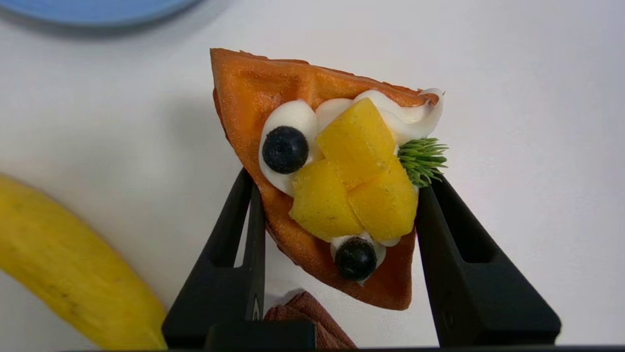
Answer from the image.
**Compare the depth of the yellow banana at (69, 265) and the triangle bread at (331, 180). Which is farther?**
The yellow banana is deeper.

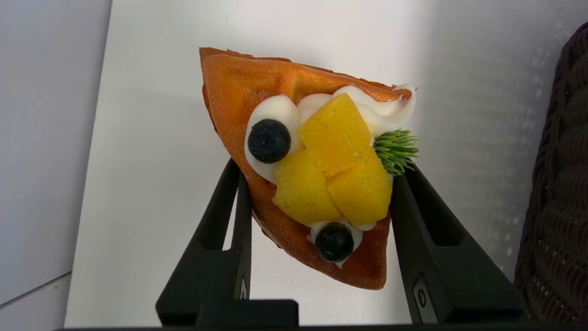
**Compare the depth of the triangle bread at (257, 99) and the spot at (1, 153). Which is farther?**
The spot at (1, 153) is deeper.

